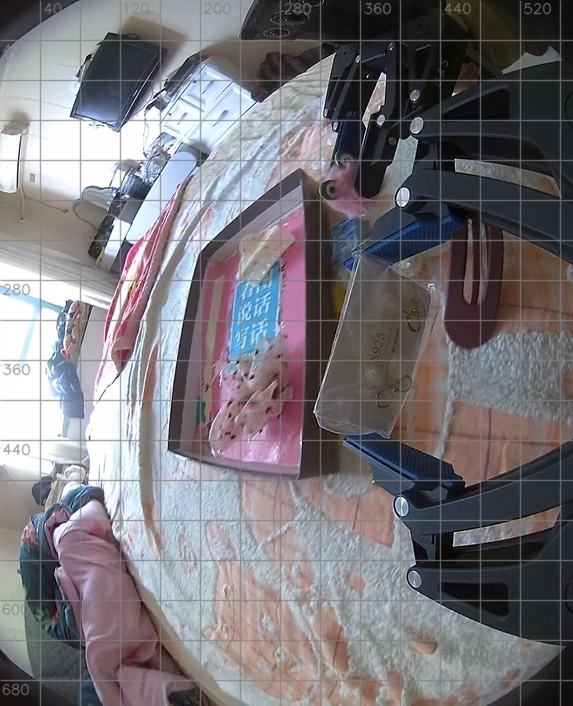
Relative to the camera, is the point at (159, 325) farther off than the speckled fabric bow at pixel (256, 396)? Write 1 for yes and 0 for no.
1
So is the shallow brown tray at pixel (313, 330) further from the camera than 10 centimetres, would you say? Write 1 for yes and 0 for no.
1
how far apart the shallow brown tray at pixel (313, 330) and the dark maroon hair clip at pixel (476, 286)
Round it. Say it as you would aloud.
Eleven centimetres
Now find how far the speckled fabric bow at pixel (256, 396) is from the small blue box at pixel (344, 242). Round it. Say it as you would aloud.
Fourteen centimetres
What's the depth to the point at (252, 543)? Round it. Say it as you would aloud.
Twenty-two centimetres
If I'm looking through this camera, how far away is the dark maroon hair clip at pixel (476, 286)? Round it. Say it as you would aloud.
Twelve centimetres
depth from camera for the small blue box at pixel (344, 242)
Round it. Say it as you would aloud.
Nineteen centimetres
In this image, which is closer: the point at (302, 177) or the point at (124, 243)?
The point at (302, 177)
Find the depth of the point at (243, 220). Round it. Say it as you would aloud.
Thirty-three centimetres
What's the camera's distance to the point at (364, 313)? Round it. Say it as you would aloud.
Nine centimetres
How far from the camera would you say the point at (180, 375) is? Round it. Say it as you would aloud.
Thirty-four centimetres
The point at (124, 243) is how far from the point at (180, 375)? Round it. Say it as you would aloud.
Two hundred forty-eight centimetres
